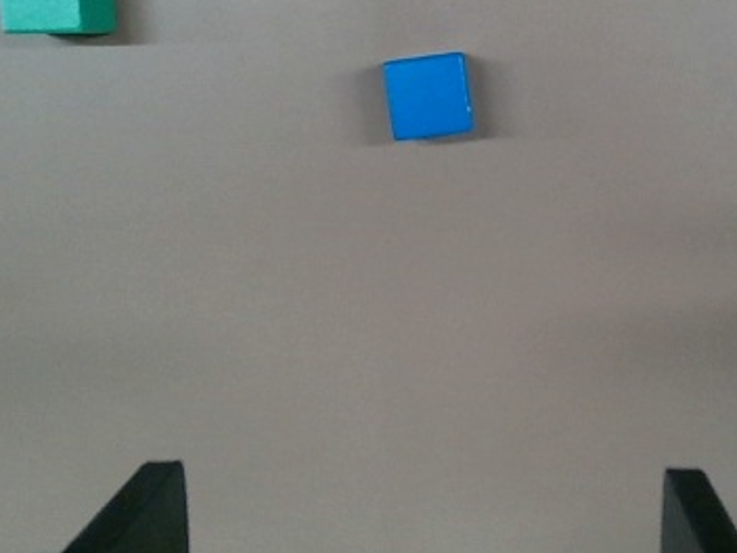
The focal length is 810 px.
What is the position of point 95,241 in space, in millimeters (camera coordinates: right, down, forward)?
(-189, -26, 602)

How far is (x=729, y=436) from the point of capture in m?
0.584

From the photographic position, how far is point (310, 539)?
0.649 m

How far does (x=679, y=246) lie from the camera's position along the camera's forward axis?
54.9 centimetres

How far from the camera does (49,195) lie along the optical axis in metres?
0.597

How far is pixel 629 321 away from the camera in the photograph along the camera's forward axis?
1.867 feet

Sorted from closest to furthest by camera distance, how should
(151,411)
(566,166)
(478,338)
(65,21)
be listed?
(65,21), (566,166), (478,338), (151,411)

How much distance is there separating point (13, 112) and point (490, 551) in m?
0.468

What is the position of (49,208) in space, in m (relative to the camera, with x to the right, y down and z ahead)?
(-0.220, -0.049, 0.600)

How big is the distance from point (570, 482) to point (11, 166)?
1.509 feet

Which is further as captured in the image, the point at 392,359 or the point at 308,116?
the point at 392,359

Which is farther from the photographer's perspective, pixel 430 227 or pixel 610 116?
pixel 430 227

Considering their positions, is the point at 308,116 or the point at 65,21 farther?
the point at 308,116

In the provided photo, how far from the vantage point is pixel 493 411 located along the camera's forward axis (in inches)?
23.68

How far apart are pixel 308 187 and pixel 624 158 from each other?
0.220 m

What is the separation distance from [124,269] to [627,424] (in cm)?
37.9

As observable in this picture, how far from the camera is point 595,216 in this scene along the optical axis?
21.70 inches

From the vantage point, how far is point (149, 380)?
0.627 meters

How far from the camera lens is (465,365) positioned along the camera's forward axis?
1.949 ft

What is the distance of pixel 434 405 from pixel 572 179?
0.194 meters

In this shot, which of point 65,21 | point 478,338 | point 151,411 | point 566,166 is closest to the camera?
point 65,21

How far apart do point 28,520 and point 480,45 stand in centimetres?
49.0

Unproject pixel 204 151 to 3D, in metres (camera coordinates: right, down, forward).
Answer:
(-0.111, -0.087, 0.574)
